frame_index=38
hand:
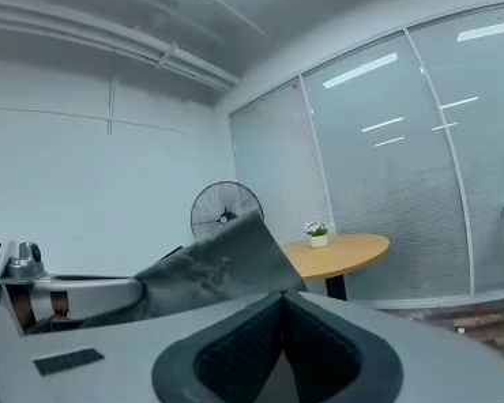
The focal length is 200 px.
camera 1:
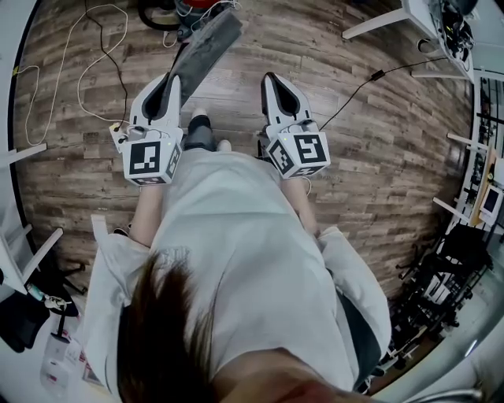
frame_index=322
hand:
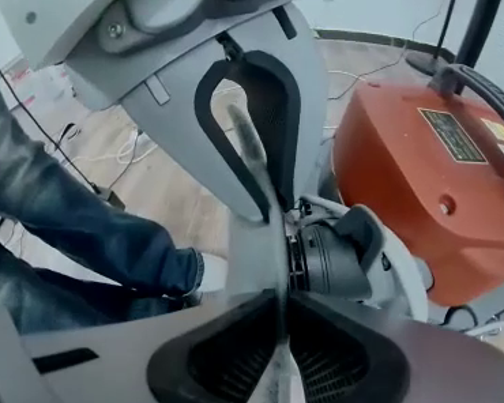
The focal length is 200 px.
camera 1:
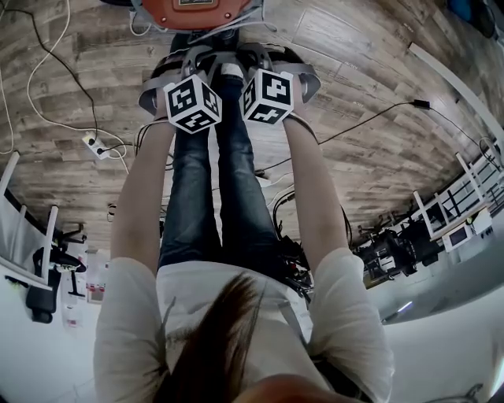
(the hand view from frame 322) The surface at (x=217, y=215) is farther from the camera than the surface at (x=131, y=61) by 0.56 meters.
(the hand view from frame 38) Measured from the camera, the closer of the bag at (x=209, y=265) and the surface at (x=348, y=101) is the bag at (x=209, y=265).
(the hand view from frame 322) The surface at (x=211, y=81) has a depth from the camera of 0.09 meters.
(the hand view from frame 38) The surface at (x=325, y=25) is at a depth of 1.63 meters.
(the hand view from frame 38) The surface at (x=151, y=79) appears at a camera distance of 2.13 meters.
